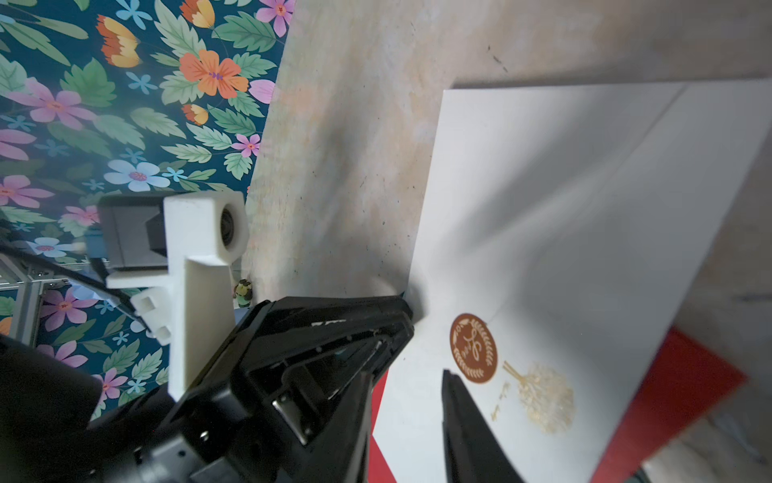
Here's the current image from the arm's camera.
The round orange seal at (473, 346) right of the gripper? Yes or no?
yes
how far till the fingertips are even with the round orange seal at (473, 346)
3.5 centimetres
